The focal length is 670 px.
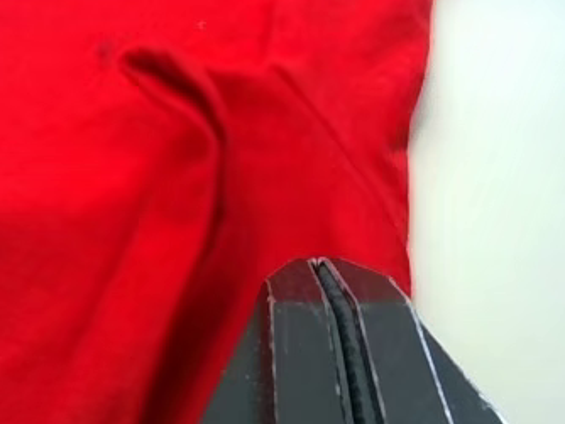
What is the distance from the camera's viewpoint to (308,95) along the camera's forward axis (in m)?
0.154

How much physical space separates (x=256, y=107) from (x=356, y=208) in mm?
37

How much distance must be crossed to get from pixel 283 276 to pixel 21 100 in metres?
0.120

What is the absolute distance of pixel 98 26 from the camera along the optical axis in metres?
0.188

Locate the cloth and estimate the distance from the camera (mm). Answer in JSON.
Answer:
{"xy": [43, 240], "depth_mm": 142}

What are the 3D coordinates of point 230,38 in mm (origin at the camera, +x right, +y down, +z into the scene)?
(-14, -47, 179)

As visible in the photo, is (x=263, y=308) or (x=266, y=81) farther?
(x=266, y=81)

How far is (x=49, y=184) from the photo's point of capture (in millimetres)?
152

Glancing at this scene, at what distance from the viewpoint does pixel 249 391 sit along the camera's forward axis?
66 mm

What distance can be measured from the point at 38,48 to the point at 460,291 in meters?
0.132

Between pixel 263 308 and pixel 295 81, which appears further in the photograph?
pixel 295 81

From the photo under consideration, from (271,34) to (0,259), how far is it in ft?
0.282

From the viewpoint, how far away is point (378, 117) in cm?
15.4

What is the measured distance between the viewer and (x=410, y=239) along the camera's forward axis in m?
0.143

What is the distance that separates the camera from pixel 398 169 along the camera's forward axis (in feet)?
0.475

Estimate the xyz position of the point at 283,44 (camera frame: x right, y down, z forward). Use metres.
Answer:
(0.000, -0.042, 0.166)

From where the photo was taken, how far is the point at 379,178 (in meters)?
0.142
